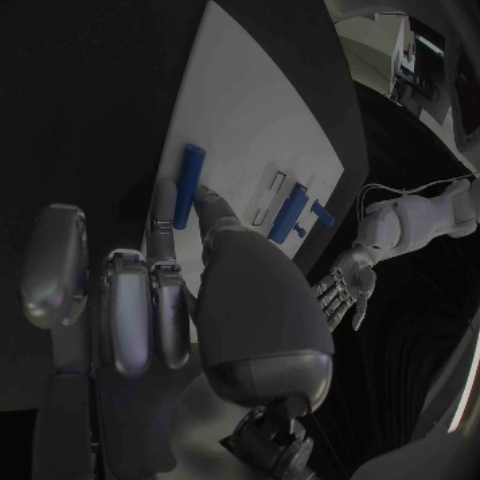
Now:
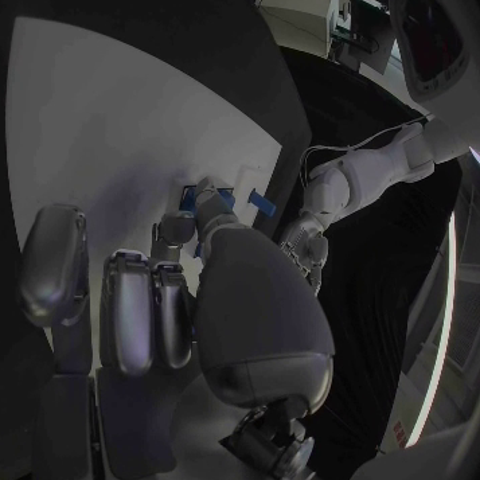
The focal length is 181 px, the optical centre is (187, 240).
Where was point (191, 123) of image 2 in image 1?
[288, 122]
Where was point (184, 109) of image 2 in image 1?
[286, 109]
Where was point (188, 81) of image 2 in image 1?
[292, 87]
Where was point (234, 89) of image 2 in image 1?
[319, 105]
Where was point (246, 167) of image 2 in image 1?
[315, 178]
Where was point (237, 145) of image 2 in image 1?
[313, 155]
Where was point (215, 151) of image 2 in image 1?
[298, 153]
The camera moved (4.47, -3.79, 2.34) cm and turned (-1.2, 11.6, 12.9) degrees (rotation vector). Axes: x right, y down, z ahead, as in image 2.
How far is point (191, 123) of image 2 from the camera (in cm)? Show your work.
Same point in image 1: (288, 122)
Lens distortion: too large to triangulate
Depth: about 15.2 cm
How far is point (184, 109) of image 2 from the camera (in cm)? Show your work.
Same point in image 1: (286, 109)
Lens distortion: too large to triangulate
Depth: about 14.0 cm
